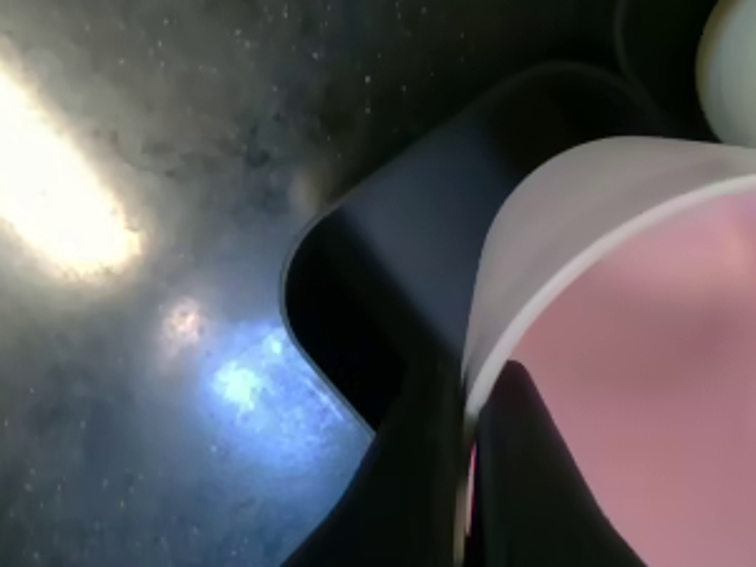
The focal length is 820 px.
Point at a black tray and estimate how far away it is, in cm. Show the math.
Position in the image: (381, 263)
Edges: (314, 362), (623, 84)
Size in the image = √((623 - 314)² + (362 - 84)²) = 416 px
Physical size ≈ 11.1 cm
Distance from the camera = focal length · physical size / size in the image = 820 · 11.1 / 416 = 21.9 cm
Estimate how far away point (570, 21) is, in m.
0.22
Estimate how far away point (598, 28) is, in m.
0.22
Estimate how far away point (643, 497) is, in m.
0.13
